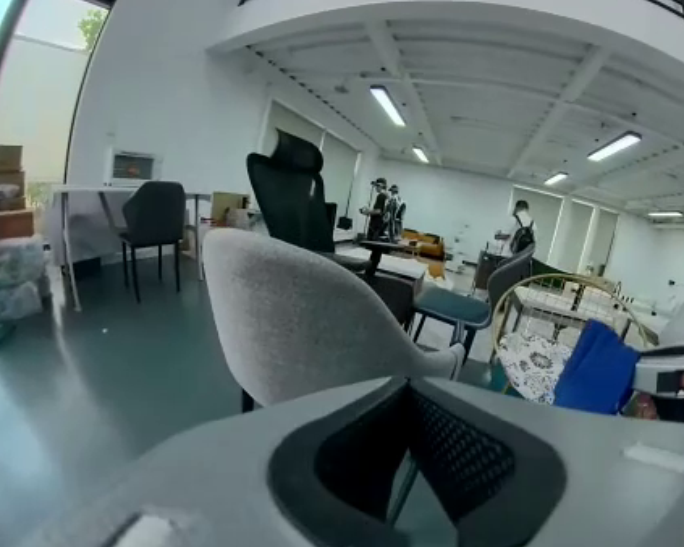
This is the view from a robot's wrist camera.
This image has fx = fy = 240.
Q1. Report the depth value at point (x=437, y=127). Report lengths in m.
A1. That's 3.71 m.

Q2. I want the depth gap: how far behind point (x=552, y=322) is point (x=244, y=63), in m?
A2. 1.40 m behind.

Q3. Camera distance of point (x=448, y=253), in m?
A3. It's roughly 4.66 m from the lens.

